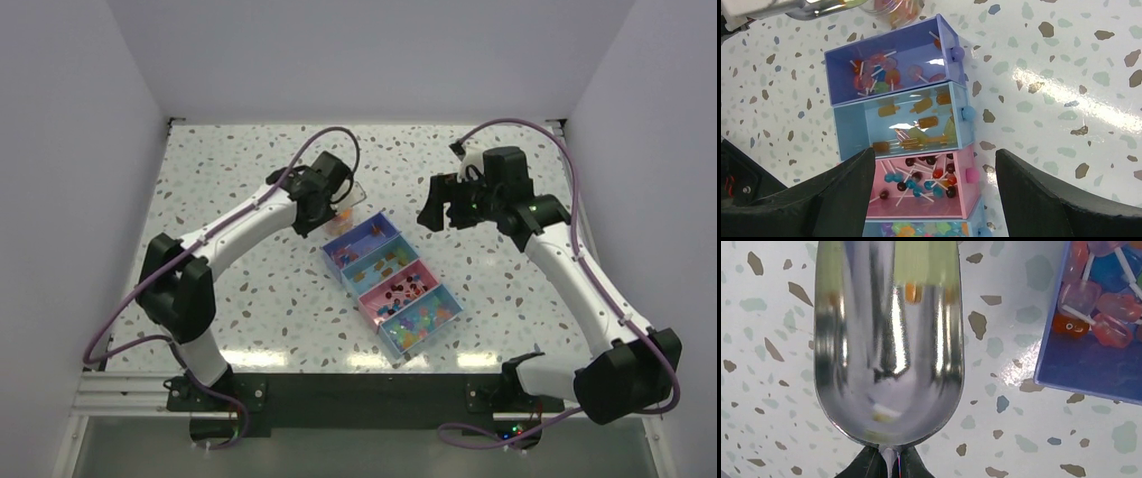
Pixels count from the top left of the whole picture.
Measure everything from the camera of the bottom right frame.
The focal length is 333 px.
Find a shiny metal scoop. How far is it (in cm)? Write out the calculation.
Pixel: (888, 327)
Opposite edges: (815, 314), (962, 314)
Apparent size = 962 − 815 = 147 px
True size ≈ 5.5 cm
Distance = focal length × true size / apparent size = 333 × 5.5 / 147 = 12.5 cm
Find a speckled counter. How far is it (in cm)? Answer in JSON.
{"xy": [734, 378], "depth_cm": 36.1}
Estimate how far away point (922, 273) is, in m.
0.117
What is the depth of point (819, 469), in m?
0.390
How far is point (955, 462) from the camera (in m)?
0.303
